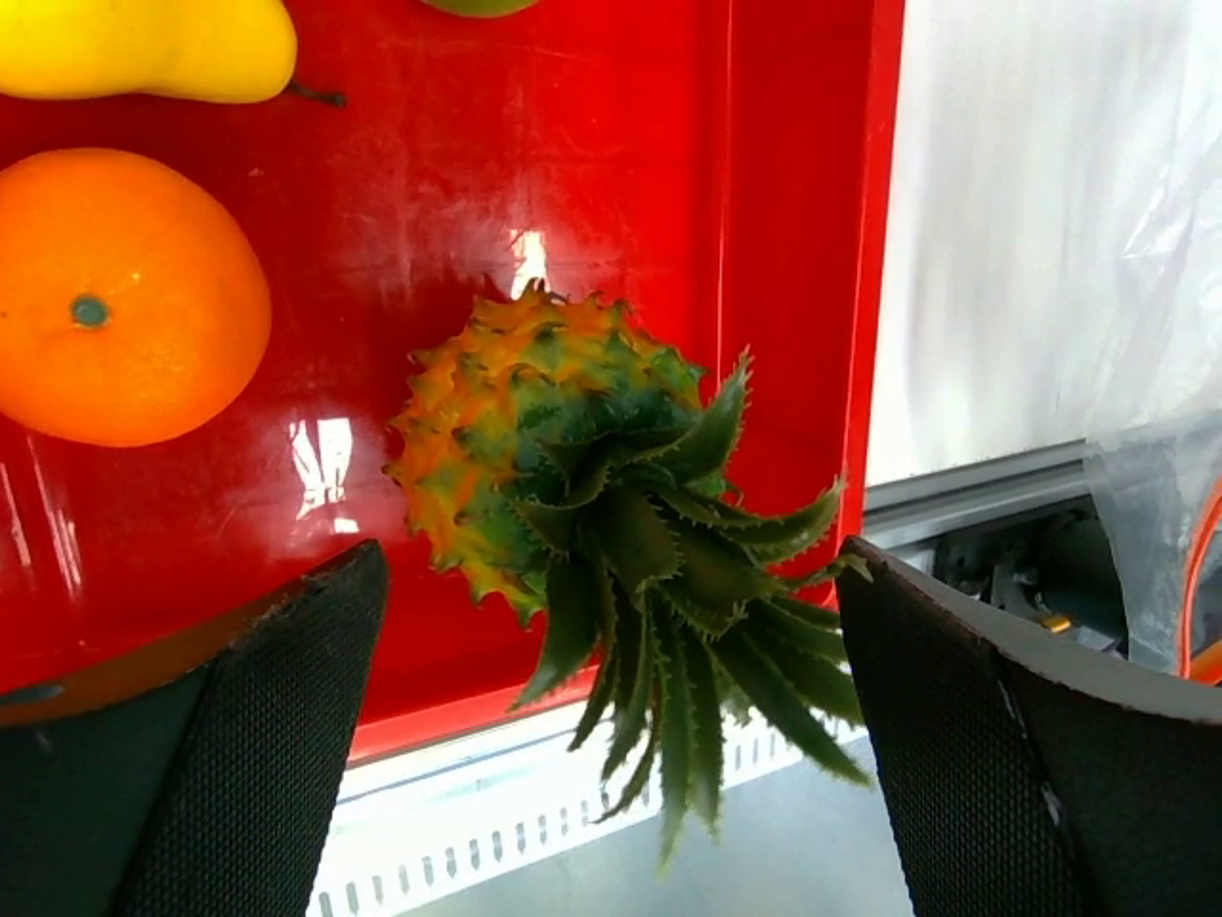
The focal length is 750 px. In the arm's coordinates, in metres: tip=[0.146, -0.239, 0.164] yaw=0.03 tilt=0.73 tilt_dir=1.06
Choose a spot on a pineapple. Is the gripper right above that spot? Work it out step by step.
Pineapple: at (545, 449)
Going straight down, the gripper lands at: (604, 540)
Offset right in the picture ≈ -0.008 m
Offset up in the picture ≈ 0.016 m
Picture right, in the arm's axes = (cos(yaw), sin(yaw)) = (cos(0.03), sin(0.03)) = (1.000, 0.030)
Picture up, in the arm's axes = (-sin(yaw), cos(yaw)) = (-0.030, 1.000)
Move = offset right * picture right + offset up * picture up = -0.008 * (1.000, 0.030) + 0.016 * (-0.030, 1.000) = (-0.008, 0.016) m
Target = tip + move = (0.146, -0.239) + (-0.008, 0.016) = (0.138, -0.223) m
Distance to move = sqrt((-0.008)^2 + 0.016^2) = 0.018 m
Lined up (within 0.02 m)? 0.018 < 0.02, so yes
